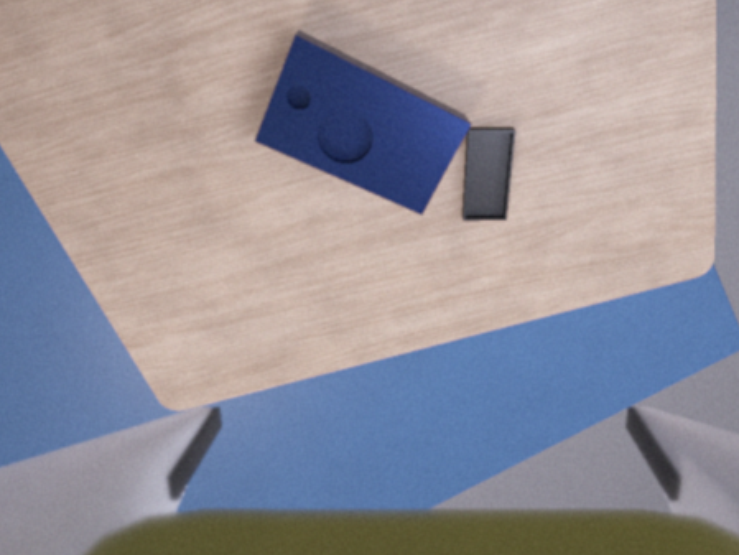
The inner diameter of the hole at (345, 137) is 4 centimetres.
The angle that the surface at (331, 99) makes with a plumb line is 90°.
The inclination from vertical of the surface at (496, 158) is 90°.
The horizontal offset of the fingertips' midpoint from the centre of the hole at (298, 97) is 5 centimetres.
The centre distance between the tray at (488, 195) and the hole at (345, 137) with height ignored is 11 centimetres.
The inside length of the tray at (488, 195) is 7 centimetres.
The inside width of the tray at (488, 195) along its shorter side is 3 centimetres.
